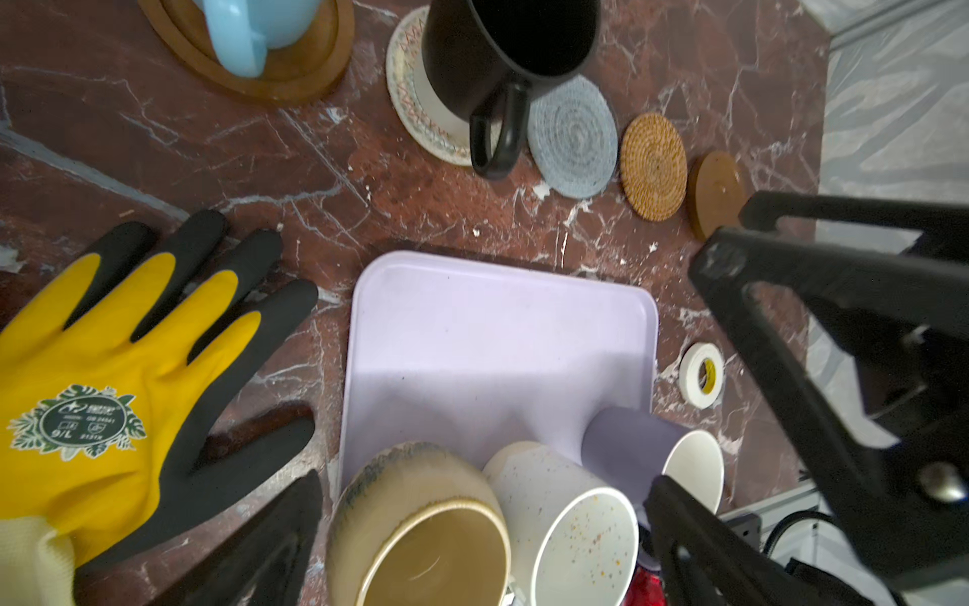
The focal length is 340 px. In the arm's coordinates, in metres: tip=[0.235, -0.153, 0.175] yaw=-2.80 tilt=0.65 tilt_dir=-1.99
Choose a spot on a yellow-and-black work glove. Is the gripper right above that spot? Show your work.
Yellow-and-black work glove: pixel (105, 367)
Spot straight below the gripper: (370, 377)
Offset right in the picture ~ -0.125 m
Offset up in the picture ~ 0.022 m
Picture right, in the arm's axes = (cos(yaw), sin(yaw)) = (cos(-2.80), sin(-2.80)) = (-0.942, -0.335)
Picture up, in the arm's axes = (-sin(yaw), cos(yaw)) = (0.335, -0.942)
Move = offset right * picture right + offset up * picture up = -0.125 * (-0.942, -0.335) + 0.022 * (0.335, -0.942) = (0.125, 0.021) m
Goal = tip + move = (0.235, -0.153) + (0.125, 0.021) = (0.360, -0.132) m
Distance to move = sqrt(0.125**2 + 0.021**2) = 0.127 m
Lined up (within 0.02 m)? 0.127 >= 0.02, so no
